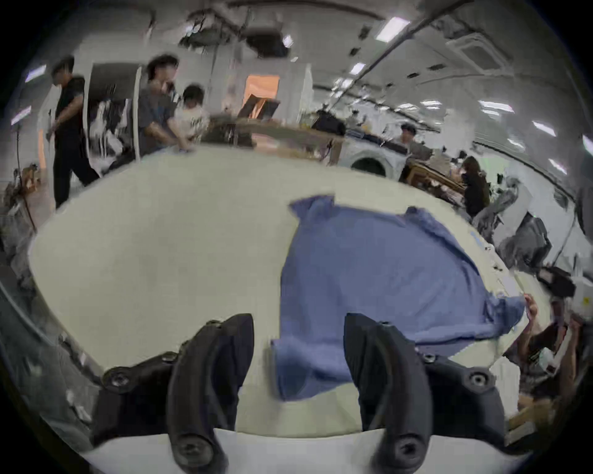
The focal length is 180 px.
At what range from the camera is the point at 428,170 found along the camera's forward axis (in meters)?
1.231

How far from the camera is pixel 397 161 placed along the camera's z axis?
4.143 feet

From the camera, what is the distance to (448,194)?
116.0 centimetres

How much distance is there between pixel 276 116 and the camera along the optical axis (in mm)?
4971

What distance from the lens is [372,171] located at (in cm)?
138.1

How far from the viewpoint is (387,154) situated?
1.241 metres
